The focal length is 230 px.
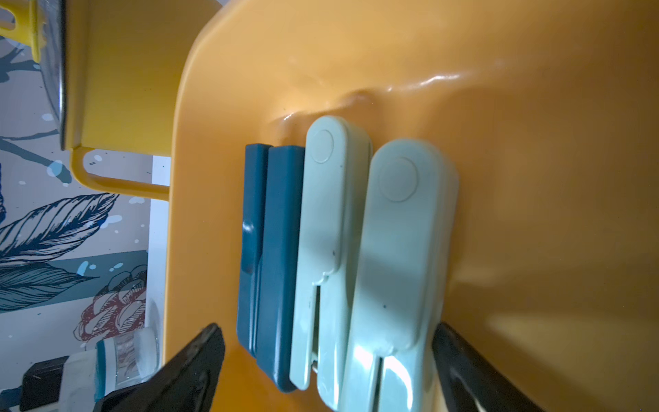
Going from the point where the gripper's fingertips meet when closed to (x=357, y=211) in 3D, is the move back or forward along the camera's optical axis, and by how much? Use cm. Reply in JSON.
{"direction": "forward", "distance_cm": 2.3}

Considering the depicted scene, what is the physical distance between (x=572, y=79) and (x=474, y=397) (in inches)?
3.92

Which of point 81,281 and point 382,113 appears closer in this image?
point 382,113

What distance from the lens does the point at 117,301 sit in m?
0.533

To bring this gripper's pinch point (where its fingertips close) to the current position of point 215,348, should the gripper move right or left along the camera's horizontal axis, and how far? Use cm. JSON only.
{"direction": "left", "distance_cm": 4.5}

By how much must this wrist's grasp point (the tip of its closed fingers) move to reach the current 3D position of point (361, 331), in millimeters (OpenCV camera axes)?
(15, 3, 8)

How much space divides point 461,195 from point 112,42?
226 mm

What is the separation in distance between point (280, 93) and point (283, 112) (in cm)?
1.6

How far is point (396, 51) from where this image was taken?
100 mm

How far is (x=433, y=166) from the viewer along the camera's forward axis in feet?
0.278

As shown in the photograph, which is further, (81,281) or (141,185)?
(81,281)

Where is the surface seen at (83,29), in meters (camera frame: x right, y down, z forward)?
(-0.148, -0.098, 0.139)

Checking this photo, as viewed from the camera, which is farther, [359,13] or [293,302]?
[293,302]

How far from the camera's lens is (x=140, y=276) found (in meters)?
0.557

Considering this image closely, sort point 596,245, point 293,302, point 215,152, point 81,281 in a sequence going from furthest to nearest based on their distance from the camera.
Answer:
point 81,281, point 215,152, point 293,302, point 596,245

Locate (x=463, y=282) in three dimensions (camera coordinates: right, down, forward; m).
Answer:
(0.059, 0.032, 0.100)

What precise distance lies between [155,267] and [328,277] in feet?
1.609

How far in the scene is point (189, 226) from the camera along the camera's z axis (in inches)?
6.27

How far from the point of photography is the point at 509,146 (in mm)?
89

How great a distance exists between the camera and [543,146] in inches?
3.24

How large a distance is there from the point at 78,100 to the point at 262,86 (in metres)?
0.127

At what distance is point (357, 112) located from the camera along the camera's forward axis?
0.435 feet

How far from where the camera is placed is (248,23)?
9.9cm

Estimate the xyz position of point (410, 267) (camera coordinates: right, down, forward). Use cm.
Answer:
(3.2, 2.3, 9.0)

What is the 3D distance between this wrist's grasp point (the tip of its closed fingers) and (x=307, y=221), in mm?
54

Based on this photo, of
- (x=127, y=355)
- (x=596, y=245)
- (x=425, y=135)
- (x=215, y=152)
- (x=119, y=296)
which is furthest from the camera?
(x=119, y=296)

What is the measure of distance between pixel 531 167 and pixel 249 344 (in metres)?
0.181
